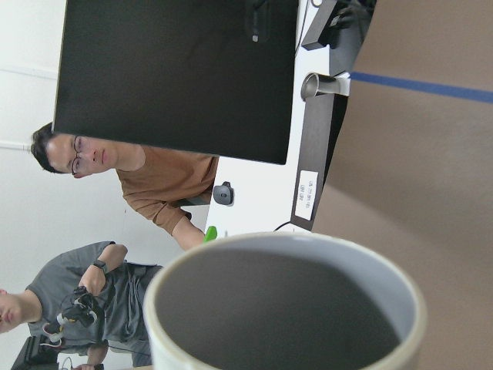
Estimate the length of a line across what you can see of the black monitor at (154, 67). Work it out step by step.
Physical size ≈ 31.2 cm
Edges: (61, 57), (292, 82)
Size in pixels = √((292 - 61)² + (82 - 57)²) = 232 px
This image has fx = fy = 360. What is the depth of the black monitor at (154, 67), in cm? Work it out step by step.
Distance = focal length · physical size / size in pixels = 360 · 31.2 / 232 = 48.4 cm
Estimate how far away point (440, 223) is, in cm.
34.4
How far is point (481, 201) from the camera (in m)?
0.31
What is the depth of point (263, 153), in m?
0.52
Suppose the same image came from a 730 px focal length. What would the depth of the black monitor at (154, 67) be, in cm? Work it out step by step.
Distance = focal length · physical size / size in pixels = 730 · 31.2 / 232 = 98.2 cm
